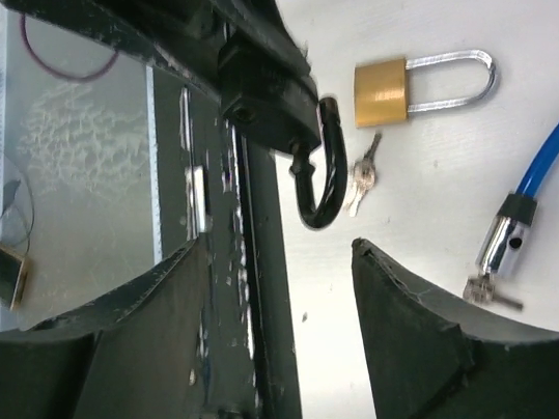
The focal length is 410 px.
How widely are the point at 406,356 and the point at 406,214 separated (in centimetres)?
27.0

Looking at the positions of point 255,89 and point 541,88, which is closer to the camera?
point 255,89

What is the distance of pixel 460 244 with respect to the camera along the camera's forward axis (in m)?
0.320

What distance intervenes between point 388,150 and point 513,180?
0.102 meters

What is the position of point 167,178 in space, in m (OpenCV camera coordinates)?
(-0.132, -0.036, 0.478)

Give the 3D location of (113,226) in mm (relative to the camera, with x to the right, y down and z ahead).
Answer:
(-211, 22, 516)

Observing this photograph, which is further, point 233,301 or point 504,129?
point 233,301

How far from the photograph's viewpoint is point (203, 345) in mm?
430

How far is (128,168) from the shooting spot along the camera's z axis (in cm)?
51.4

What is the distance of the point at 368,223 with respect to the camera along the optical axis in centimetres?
35.9

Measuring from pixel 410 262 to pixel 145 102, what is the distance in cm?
37.4

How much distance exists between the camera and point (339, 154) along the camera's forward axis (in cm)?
18.6

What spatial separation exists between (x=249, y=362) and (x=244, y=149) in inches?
8.62

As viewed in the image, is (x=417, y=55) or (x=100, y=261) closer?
(x=417, y=55)

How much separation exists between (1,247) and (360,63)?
594mm

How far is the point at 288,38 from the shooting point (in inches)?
7.72

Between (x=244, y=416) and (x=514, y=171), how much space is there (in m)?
0.328

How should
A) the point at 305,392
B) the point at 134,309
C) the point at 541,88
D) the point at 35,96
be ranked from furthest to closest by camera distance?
the point at 35,96 > the point at 305,392 > the point at 541,88 > the point at 134,309

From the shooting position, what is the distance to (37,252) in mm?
592

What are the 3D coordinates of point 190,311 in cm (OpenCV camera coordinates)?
(-2.7, 3.1, 12.3)

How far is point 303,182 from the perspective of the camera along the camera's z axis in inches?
7.62

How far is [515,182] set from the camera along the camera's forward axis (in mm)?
305

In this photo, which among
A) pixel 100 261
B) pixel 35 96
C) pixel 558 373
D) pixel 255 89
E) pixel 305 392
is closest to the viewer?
pixel 558 373
